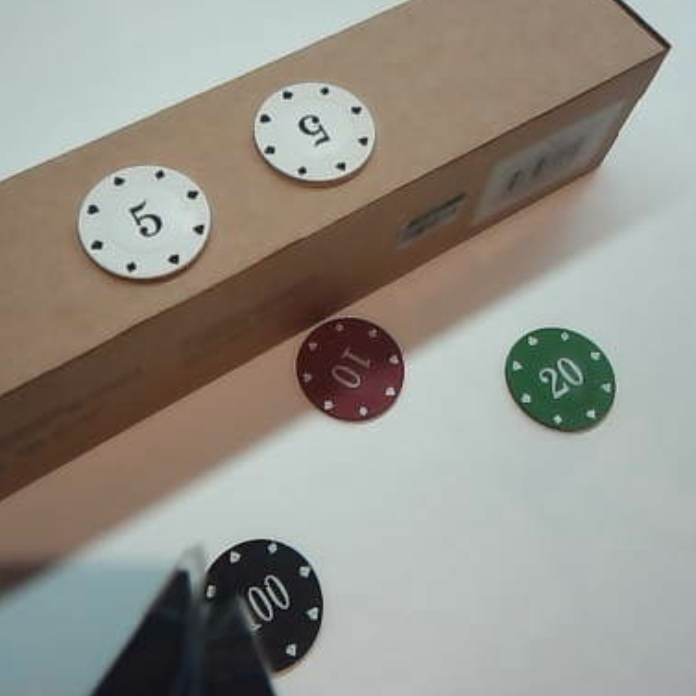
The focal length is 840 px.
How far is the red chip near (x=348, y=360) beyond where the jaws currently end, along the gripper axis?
18.2 centimeters.
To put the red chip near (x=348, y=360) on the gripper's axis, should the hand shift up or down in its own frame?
Down.
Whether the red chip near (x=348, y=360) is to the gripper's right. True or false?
True.
